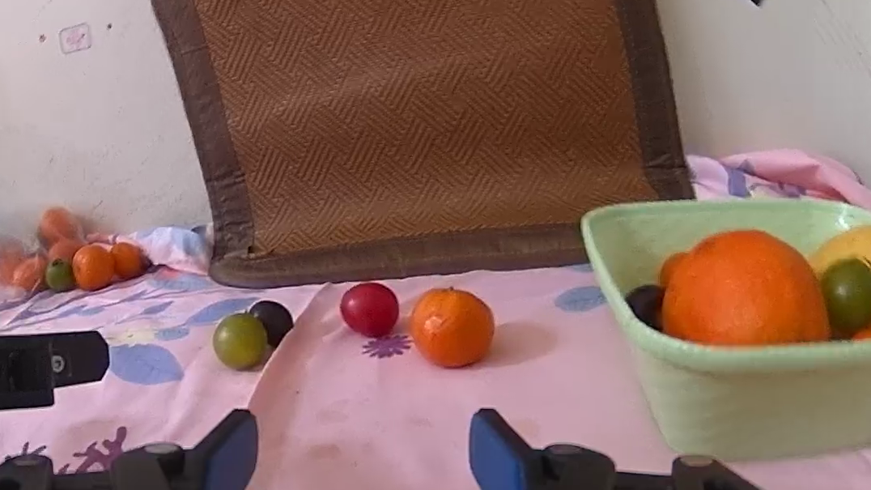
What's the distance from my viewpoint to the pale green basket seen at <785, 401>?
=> 14.9 centimeters
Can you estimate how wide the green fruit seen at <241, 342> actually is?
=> 2.7 centimeters
